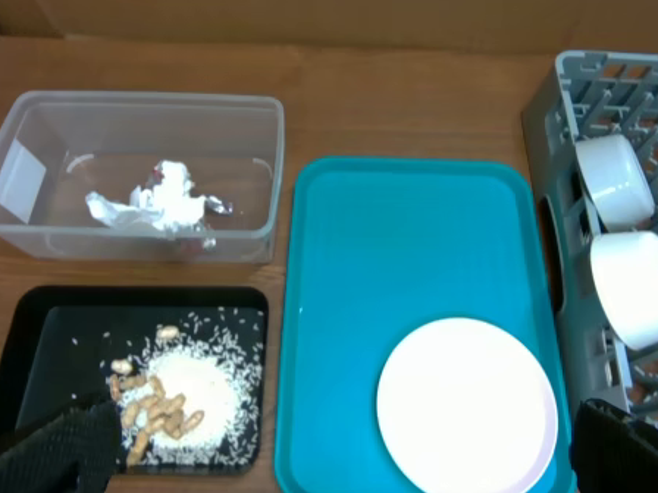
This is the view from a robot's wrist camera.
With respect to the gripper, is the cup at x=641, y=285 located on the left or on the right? right
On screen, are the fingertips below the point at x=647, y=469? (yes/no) no
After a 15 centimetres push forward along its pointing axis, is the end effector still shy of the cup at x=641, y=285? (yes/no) yes
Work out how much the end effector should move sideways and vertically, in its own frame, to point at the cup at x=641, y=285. 26.2 centimetres to the right, 14.3 centimetres down
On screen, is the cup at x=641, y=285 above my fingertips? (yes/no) yes
